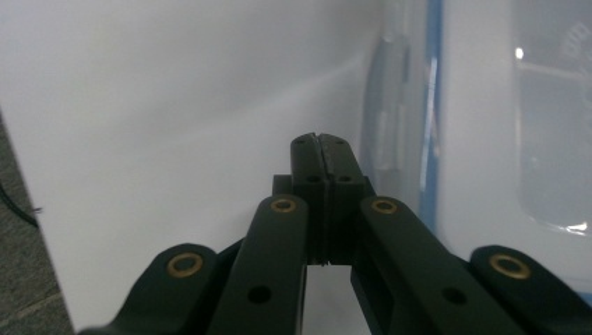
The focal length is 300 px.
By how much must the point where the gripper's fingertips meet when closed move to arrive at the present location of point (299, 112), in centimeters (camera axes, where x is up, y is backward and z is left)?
(2.8, -3.1, 0.8)

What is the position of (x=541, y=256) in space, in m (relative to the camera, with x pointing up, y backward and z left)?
(-0.044, -0.148, -0.121)

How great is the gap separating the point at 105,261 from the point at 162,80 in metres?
0.081

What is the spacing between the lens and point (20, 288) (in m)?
0.703

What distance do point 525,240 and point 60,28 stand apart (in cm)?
24.2

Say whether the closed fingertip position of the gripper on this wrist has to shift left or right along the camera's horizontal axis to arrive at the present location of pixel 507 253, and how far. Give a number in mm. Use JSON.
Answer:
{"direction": "right", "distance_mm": 35}

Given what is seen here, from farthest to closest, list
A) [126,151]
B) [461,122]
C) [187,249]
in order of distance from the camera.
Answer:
[461,122]
[126,151]
[187,249]

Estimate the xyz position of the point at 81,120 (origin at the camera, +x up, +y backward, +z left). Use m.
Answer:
(0.020, -0.130, 0.093)

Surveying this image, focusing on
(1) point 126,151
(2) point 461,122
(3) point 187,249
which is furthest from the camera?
(2) point 461,122

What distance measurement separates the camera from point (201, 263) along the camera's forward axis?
0.061 m

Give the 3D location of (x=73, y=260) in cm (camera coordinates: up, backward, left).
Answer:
(-3.7, -12.1, 9.0)

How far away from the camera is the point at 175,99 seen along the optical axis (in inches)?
5.36

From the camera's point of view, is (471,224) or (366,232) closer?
(366,232)

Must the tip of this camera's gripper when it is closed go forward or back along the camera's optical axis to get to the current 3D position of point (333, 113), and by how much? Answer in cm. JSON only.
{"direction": "forward", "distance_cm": 3.4}

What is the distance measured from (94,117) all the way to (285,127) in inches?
3.27

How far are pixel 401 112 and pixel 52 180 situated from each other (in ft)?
0.522

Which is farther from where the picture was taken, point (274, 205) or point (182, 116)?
point (182, 116)

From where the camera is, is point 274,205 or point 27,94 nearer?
point 274,205

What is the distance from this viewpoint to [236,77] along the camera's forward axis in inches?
5.60

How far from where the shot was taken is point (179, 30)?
0.469 ft

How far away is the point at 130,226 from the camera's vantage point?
125 millimetres

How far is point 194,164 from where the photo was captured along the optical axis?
0.432 feet

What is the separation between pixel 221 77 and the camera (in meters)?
0.141

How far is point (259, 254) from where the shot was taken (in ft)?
0.203

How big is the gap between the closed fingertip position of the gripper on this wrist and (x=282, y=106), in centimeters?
4.6

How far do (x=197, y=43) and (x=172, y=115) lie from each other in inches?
1.46

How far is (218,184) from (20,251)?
874mm
